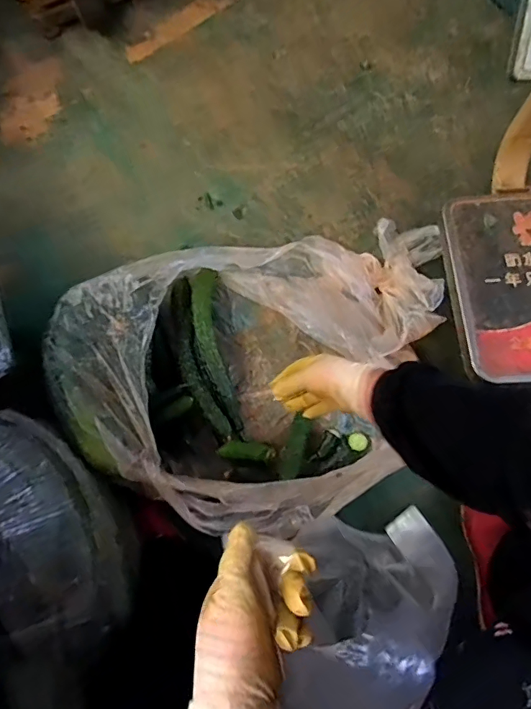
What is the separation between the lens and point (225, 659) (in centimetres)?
31.2

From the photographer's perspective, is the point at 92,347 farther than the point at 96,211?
No

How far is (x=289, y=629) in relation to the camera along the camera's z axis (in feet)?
1.114

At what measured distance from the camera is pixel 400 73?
1047 millimetres

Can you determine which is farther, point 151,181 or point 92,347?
point 151,181

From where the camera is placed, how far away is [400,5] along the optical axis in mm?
1084

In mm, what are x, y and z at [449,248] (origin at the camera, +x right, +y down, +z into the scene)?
(310, -178, 788)

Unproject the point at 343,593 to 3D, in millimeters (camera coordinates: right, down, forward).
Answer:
(104, 316, 626)

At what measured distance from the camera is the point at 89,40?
1.095 metres

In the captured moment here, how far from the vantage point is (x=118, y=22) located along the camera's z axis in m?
1.107

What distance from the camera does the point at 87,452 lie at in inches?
24.44

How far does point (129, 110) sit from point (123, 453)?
2.563 feet

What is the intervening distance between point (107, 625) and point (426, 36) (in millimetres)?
1271

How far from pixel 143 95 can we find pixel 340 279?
0.636m

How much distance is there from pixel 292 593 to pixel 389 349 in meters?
0.429

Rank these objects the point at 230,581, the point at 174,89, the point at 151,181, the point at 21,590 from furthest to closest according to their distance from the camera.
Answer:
the point at 174,89 → the point at 151,181 → the point at 21,590 → the point at 230,581

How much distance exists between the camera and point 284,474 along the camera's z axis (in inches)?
28.62

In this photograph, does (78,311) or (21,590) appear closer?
(21,590)

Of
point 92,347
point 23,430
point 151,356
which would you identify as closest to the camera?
point 23,430

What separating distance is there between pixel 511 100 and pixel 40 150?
3.301 ft

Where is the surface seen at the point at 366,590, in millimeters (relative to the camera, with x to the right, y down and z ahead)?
(135, 314, 629)

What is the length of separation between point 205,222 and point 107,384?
424 millimetres

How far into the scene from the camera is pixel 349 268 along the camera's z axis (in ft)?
2.641
